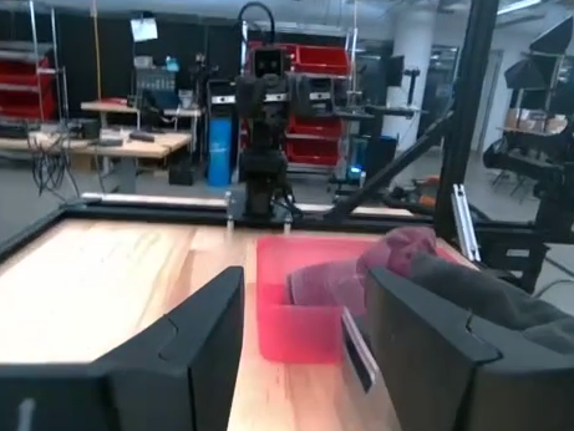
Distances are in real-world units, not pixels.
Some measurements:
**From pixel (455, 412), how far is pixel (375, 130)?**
15.7 ft.

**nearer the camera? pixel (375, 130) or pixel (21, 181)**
Pixel (21, 181).

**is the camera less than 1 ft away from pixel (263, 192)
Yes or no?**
No.

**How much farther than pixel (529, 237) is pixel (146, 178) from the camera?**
6.3 ft.

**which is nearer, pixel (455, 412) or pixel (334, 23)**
Pixel (455, 412).

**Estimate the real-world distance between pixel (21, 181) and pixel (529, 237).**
13.6 ft.

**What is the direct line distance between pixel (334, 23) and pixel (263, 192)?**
13.7 ft.

